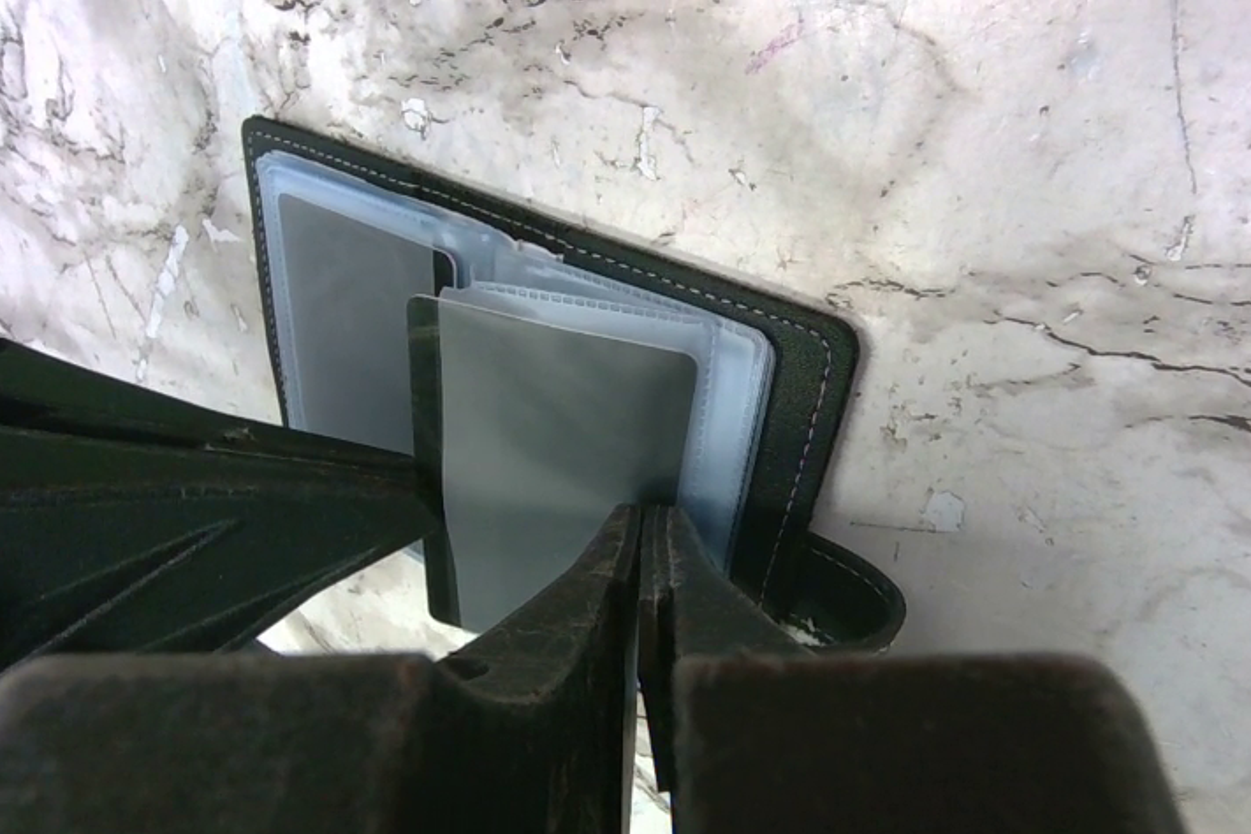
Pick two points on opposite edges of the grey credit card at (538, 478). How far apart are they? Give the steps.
Real size ≈ 5.6 cm
Endpoints: (417, 457), (672, 501)
Size in pixels = √((672 - 417)² + (501 - 457)²) = 259 px
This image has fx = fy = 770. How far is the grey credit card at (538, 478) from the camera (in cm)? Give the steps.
Distance from the camera = focal length × real size / size in pixels = 770 × 5.6 / 259 = 16.6 cm
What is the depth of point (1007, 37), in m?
0.097
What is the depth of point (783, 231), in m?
0.123
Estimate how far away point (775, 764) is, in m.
0.031
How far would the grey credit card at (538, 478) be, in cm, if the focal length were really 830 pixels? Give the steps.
Distance from the camera = focal length × real size / size in pixels = 830 × 5.6 / 259 = 17.9 cm
